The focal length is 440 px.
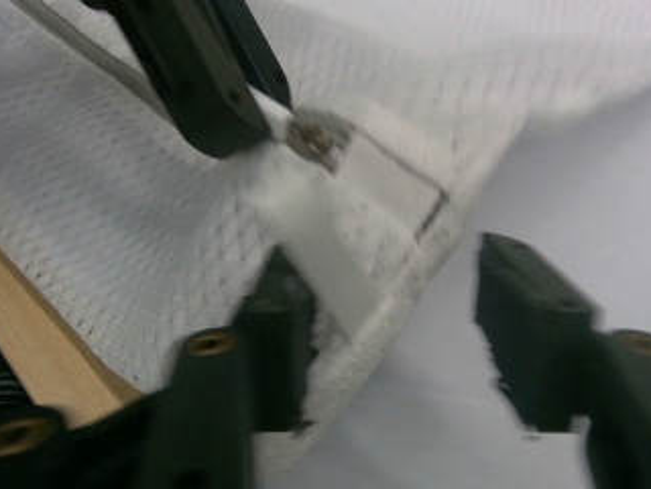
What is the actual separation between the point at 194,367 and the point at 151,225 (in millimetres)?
130

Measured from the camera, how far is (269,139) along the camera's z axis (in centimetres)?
10.7

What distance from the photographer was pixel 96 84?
21.7 cm

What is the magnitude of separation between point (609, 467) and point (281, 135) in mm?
90

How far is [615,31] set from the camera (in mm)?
214

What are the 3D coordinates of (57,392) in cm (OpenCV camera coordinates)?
(-9.7, 5.4, 16.9)

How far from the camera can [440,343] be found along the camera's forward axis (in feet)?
0.532

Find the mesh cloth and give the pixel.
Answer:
(82, 204)

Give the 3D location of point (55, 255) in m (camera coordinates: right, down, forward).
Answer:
(-0.108, 0.005, 0.186)

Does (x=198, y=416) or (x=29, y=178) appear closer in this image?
(x=198, y=416)

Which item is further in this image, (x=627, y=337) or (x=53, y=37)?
(x=53, y=37)

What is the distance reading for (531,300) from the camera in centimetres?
7.3

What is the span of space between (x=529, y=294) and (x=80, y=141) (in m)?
0.203

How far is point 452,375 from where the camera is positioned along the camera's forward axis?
0.156 metres

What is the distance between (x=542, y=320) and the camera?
70 millimetres

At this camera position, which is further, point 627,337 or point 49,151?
point 49,151

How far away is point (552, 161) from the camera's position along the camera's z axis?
0.186 meters

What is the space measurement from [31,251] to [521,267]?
0.626 ft
